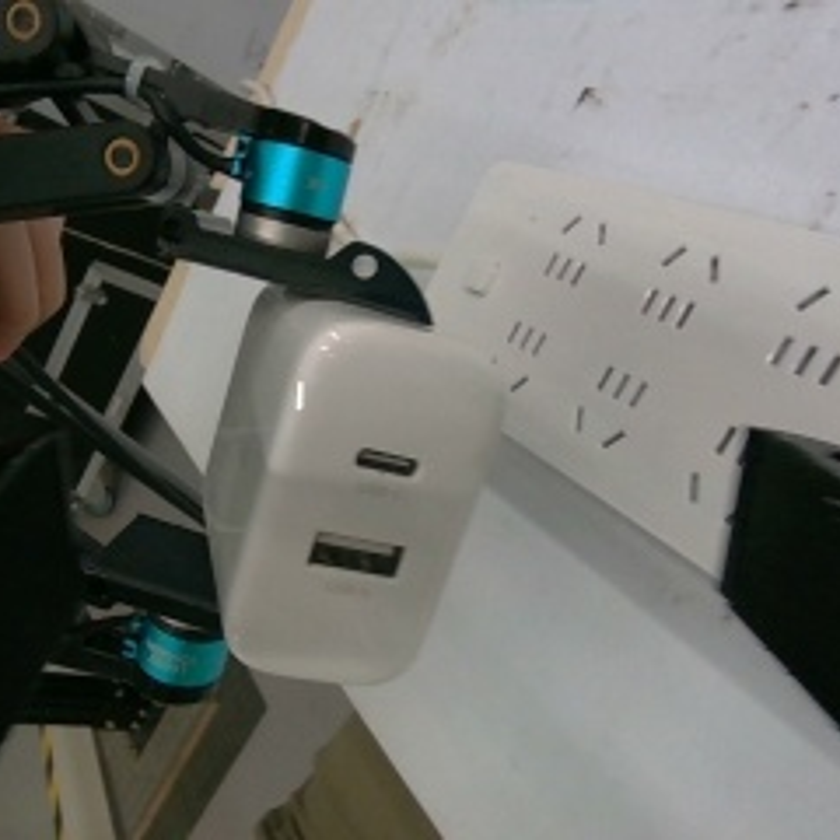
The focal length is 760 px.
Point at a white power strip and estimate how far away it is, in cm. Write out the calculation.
Location: (677, 323)
Endpoints: (707, 567), (786, 230)
Size in the image = √((786 − 707)² + (567 − 230)²) = 346 px
Actual size ≈ 8.9 cm
Distance from the camera = focal length × actual size / size in the image = 760 × 8.9 / 346 = 19.5 cm
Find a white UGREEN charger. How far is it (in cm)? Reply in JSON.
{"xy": [362, 418], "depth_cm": 8.0}
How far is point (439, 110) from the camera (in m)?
0.375
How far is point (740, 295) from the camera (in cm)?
19.9
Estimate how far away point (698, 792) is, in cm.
20.1
